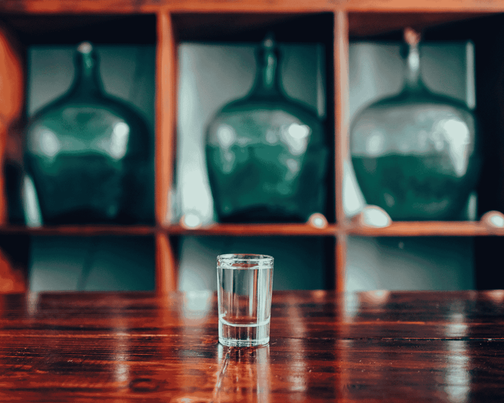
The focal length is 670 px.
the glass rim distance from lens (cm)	51.3
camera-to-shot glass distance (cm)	51.2
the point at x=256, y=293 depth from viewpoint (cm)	51.3
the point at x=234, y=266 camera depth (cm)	51.3
